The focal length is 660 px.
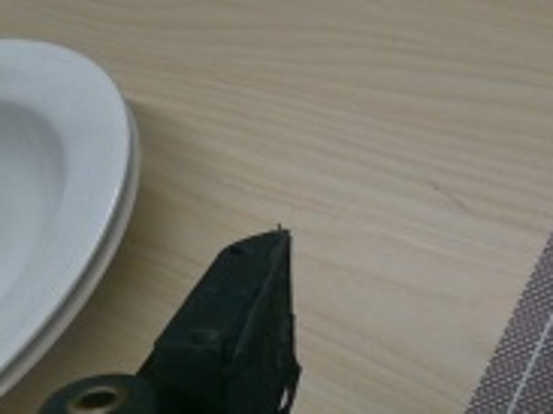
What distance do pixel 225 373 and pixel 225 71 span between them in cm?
28.5

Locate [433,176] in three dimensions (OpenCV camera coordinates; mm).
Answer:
(63, -12, 257)

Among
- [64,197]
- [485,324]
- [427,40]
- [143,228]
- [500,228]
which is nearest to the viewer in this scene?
[485,324]

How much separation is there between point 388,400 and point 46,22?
32.3cm

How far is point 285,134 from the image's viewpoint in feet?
0.98

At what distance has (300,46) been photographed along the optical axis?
336 mm

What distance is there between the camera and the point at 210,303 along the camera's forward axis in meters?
0.08

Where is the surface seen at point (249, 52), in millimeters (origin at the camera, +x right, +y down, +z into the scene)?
(-12, -78, 345)

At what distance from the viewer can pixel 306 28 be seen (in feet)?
1.13

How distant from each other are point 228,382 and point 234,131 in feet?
0.81

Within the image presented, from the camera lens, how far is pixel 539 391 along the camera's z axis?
18.9 centimetres

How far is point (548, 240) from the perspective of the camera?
221 mm

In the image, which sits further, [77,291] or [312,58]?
[312,58]

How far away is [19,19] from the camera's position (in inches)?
17.07

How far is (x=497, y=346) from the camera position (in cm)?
20.3

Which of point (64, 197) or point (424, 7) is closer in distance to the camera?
point (64, 197)

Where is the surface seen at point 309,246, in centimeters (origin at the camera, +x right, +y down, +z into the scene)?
(1.3, 1.5, 25.4)

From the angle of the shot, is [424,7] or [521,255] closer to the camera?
[521,255]

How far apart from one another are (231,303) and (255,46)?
0.928 ft

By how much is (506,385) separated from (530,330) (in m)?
0.02

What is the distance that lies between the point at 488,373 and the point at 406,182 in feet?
0.29

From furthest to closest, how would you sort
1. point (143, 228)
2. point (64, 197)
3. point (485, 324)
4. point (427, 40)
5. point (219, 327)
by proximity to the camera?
point (427, 40) > point (143, 228) > point (64, 197) > point (485, 324) > point (219, 327)

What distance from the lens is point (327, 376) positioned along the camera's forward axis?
217mm
